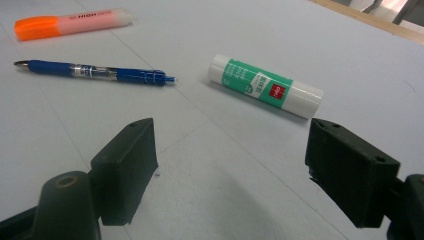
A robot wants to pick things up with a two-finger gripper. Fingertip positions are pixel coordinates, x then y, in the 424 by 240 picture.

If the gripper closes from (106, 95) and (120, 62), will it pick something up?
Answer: Yes

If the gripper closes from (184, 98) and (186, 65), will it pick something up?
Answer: No

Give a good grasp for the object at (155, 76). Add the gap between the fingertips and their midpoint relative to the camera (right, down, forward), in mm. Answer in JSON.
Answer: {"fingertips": [[89, 87], [103, 65]], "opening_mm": 32, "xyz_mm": [-107, -41, 202]}

